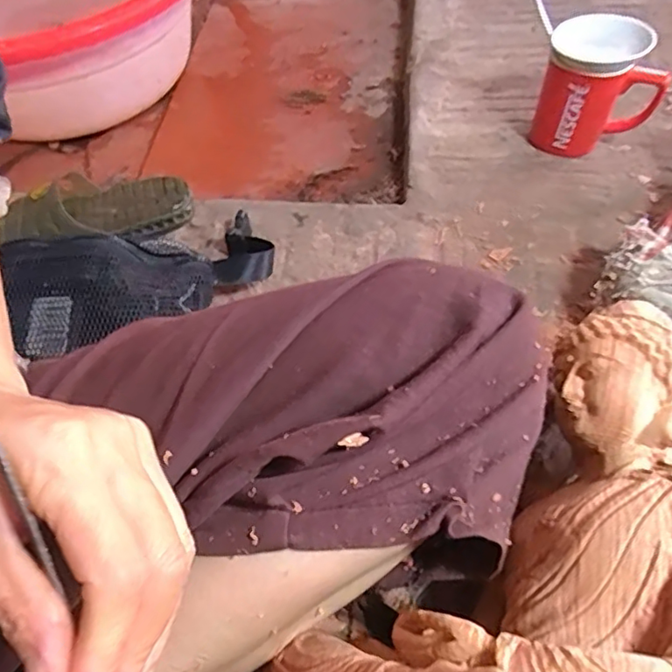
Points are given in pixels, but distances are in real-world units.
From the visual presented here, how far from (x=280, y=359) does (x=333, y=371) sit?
0.088 feet

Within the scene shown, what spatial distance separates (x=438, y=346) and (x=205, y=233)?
39.2cm

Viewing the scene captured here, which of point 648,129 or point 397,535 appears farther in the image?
point 648,129

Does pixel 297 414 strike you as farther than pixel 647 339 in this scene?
No

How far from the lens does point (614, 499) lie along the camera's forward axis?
253 mm

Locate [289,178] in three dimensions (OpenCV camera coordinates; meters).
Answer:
(-0.059, -0.188, 0.705)

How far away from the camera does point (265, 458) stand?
221mm

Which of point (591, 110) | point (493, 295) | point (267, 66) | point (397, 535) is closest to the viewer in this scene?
point (397, 535)

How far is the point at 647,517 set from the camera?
239 millimetres

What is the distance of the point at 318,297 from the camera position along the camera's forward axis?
285 millimetres

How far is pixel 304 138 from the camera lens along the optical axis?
0.760 metres

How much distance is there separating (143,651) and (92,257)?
1.087 ft

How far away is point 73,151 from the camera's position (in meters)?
0.774

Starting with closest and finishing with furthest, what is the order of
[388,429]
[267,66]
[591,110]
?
[388,429] < [591,110] < [267,66]

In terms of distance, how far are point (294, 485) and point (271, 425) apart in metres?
0.027

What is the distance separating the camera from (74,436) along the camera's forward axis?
15.4 cm

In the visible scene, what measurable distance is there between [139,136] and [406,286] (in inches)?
25.04

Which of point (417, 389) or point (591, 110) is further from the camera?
point (591, 110)

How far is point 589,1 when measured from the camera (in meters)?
0.840

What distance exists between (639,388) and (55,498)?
268 millimetres

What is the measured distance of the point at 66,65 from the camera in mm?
720

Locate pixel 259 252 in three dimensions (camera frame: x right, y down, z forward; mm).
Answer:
(-70, -73, 514)

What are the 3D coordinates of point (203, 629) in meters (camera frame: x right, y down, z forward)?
(-0.059, 0.132, 0.240)
